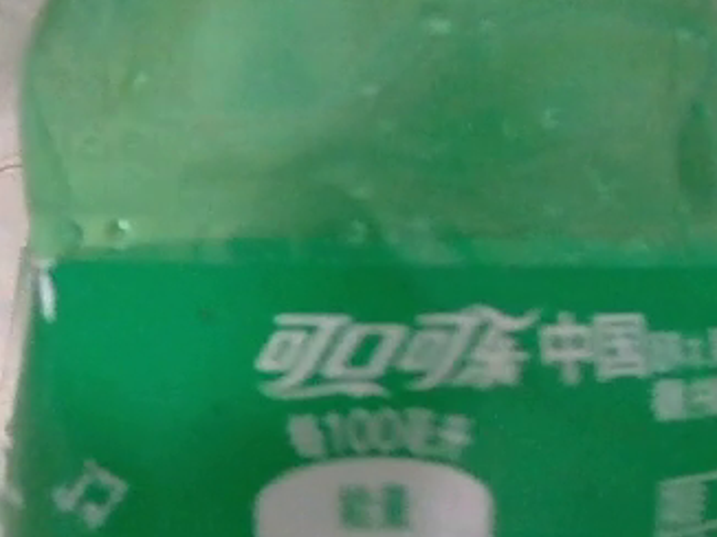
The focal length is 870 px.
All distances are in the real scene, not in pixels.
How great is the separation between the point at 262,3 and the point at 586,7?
0.03 m

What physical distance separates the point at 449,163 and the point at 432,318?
1.4 cm

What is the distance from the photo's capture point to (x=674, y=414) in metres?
0.06

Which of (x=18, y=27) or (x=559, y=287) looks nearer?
(x=559, y=287)

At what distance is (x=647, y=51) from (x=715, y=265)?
0.02 meters

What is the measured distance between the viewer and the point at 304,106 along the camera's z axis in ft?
0.23

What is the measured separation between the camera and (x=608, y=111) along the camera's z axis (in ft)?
0.23

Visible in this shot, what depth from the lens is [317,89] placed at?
0.231ft

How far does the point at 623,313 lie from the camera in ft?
0.19

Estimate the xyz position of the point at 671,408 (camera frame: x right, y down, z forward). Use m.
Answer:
(0.022, 0.010, 0.058)

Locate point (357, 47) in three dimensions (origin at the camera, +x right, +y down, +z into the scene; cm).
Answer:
(0.0, -1.8, 7.3)

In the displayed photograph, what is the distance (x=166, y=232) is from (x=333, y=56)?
2.2cm

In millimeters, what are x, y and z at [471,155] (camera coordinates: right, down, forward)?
(8, -8, 64)

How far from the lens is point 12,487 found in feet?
0.20

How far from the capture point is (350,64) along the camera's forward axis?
0.235 feet

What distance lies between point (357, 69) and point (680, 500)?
0.04 metres

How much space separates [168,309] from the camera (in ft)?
0.19

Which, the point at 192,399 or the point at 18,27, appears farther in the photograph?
the point at 18,27

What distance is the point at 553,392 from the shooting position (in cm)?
5.6

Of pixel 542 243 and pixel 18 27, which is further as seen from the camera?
pixel 18 27

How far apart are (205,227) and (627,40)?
0.04 meters
